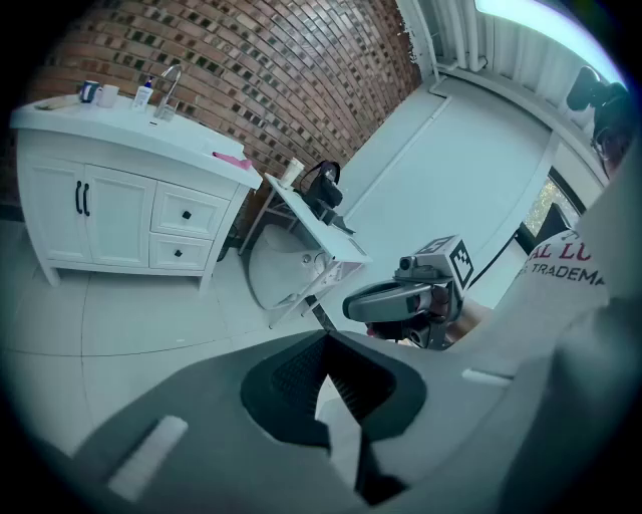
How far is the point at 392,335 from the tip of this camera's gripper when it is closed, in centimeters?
14.8

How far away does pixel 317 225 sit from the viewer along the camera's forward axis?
906 millimetres

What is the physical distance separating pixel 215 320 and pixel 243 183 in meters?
0.79

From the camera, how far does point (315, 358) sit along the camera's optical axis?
0.09 meters

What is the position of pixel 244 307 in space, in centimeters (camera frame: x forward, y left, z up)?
(95.4, 55.0, -37.7)

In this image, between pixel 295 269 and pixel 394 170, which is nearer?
pixel 295 269

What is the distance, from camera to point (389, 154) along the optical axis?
148.8 centimetres

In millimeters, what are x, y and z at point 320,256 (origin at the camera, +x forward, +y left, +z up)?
(926, 16, -17)

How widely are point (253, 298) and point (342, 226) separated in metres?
0.88

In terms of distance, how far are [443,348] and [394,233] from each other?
1.36 metres

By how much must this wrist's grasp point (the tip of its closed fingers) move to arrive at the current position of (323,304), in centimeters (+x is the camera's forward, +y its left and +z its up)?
(137.0, 0.4, -46.1)

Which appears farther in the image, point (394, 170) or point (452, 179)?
point (394, 170)

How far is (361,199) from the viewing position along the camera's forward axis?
61.73 inches

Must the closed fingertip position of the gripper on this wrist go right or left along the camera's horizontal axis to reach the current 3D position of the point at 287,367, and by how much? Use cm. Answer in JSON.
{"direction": "left", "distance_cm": 2.5}

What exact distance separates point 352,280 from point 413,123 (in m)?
2.06

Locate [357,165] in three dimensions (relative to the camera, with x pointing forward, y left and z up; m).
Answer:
(1.668, -0.419, 1.080)

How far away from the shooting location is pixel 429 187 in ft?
4.05

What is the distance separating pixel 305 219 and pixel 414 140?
65.13 inches

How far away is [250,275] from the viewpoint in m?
1.12

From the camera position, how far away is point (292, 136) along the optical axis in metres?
1.14

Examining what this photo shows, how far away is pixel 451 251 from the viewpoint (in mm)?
155

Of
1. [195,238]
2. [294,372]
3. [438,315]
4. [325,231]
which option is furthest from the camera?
[325,231]

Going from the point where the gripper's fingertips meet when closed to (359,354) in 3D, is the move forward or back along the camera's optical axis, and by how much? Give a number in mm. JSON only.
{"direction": "back", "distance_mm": 39}

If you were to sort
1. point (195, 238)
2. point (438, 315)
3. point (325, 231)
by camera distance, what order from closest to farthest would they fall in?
point (438, 315) → point (195, 238) → point (325, 231)

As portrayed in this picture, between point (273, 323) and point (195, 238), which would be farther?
point (273, 323)

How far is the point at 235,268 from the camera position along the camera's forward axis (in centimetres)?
113.8

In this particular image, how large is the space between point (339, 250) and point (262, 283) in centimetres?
61.2
